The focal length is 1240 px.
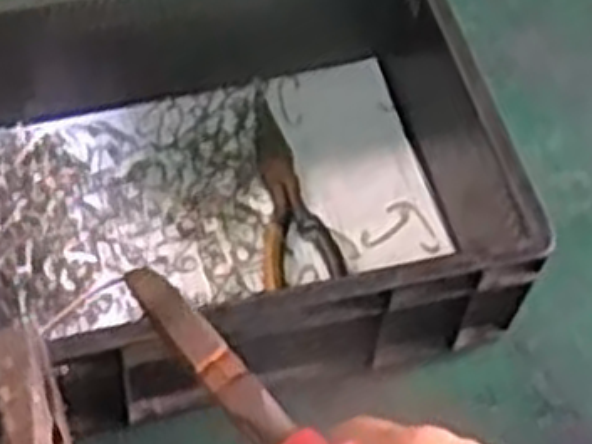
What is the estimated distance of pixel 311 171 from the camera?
827 millimetres

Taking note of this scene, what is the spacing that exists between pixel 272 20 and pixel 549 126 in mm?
203

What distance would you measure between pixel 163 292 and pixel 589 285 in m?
0.515

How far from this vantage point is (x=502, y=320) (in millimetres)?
746

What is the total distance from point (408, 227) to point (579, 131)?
149 millimetres

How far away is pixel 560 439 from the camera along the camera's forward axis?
0.732m

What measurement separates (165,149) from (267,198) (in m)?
0.080

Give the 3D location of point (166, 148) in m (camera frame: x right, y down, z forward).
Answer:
(-0.086, -0.049, 0.826)

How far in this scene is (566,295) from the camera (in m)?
0.787

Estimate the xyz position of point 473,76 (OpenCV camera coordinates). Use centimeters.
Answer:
(10.4, -8.5, 72.7)

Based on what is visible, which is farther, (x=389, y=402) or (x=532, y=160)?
(x=532, y=160)

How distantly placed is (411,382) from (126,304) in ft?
0.581

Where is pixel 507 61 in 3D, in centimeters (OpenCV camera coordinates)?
(15.0, -11.5, 88.5)

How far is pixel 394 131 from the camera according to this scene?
845 mm

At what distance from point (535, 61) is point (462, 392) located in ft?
0.889

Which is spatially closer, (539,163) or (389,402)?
(389,402)

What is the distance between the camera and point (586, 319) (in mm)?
780

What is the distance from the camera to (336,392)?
0.733 meters

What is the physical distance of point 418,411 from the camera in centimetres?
72.9

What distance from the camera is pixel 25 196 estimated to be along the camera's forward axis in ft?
2.552
